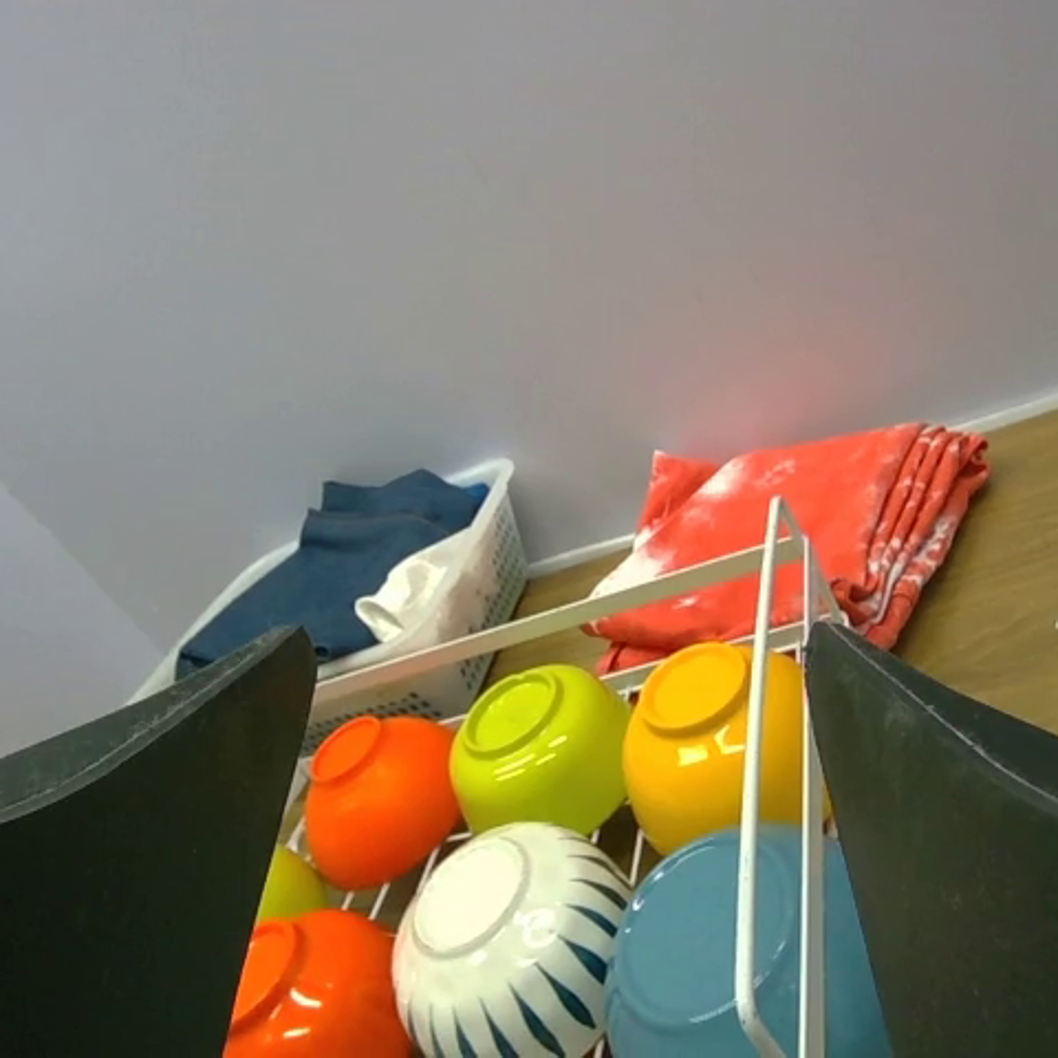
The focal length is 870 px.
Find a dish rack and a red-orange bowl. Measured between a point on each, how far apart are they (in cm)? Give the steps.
Dish rack: at (620, 838), depth: about 47.7 cm
Red-orange bowl: at (380, 803), depth: about 47.2 cm
Difference across the image: about 13.3 cm
Depth difference = 47.7 - 47.2 = 0.5 cm
Distance = sqrt(difference across the image^2 + depth difference^2) = sqrt(13.3^2 + 0.5^2) = 13.3 cm
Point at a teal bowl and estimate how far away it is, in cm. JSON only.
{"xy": [668, 1003], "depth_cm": 27.7}
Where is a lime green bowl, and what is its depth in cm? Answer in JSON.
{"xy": [536, 748], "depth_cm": 42.7}
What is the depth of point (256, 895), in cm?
12.6
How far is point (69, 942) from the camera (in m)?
0.081
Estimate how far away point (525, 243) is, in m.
0.663
